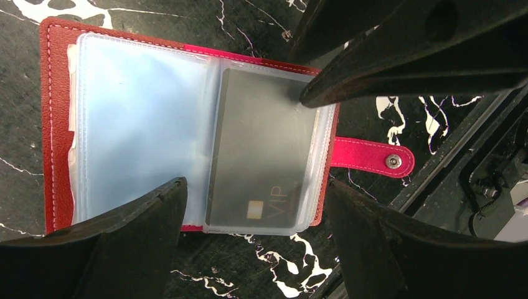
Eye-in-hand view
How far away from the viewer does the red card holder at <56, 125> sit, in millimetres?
The depth is 118 millimetres.
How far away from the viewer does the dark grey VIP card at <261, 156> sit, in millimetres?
The depth is 148 millimetres.
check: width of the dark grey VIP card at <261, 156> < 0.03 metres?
no
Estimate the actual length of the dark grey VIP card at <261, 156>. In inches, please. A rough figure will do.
Approximately 3 inches.
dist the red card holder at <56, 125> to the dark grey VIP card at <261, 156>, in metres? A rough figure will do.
My estimate is 0.10 metres.
